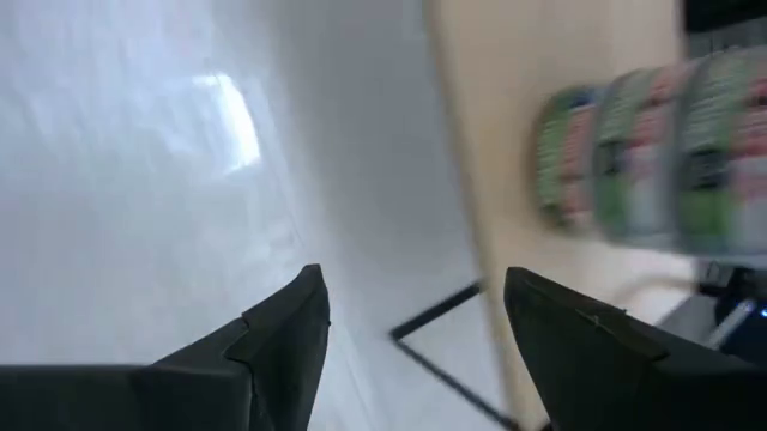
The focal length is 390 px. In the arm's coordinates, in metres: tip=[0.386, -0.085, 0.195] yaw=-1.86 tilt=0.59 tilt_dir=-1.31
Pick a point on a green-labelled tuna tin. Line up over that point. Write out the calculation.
Green-labelled tuna tin: pixel (563, 132)
Going straight down, the gripper lands at: (268, 228)
Offset right in the picture: about 0.094 m
Offset up in the picture: about 0.054 m
Picture right, in the arm's axes = (cos(yaw), sin(yaw)) = (cos(-1.86), sin(-1.86)) = (-0.285, -0.958)
Picture up, in the arm's axes = (-sin(yaw), cos(yaw)) = (0.958, -0.285)
Move = offset right * picture right + offset up * picture up = 0.094 * (-0.285, -0.958) + 0.054 * (0.958, -0.285) = (0.025, -0.105) m
Target = tip + move = (0.386, -0.085) + (0.025, -0.105) = (0.411, -0.190) m
Distance to move = sqrt(0.025^2 + (-0.105)^2) = 0.108 m
Lined up to begin with (within 0.02 m)? 0.108 >= 0.02, so no
